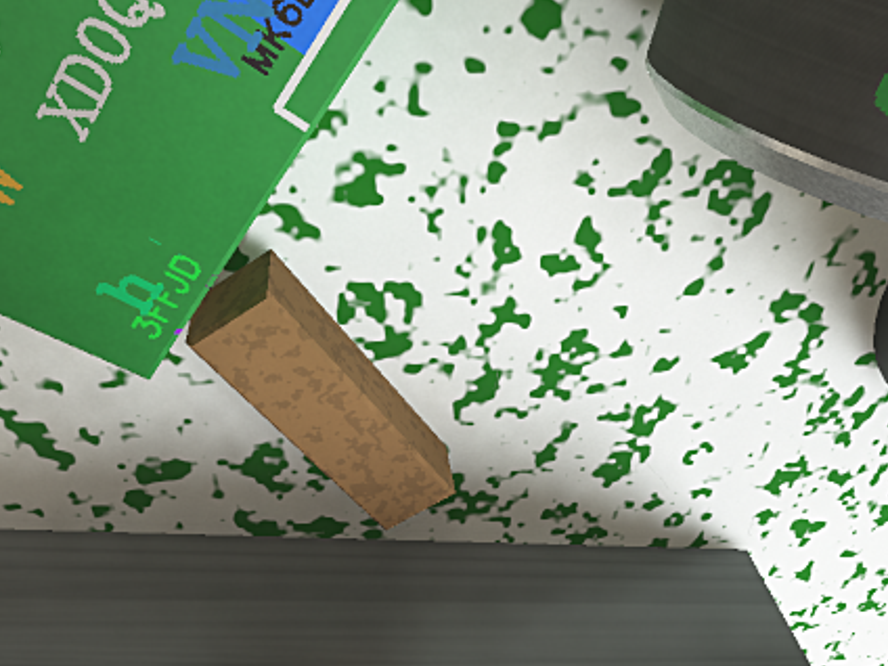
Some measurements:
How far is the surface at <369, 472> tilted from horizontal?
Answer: 0 degrees
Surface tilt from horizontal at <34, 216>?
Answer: 0 degrees
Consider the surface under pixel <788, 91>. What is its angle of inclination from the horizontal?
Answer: 57 degrees
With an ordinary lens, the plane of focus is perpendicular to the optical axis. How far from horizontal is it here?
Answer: 34 degrees
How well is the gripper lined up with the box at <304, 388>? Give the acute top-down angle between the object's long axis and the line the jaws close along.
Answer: 59 degrees
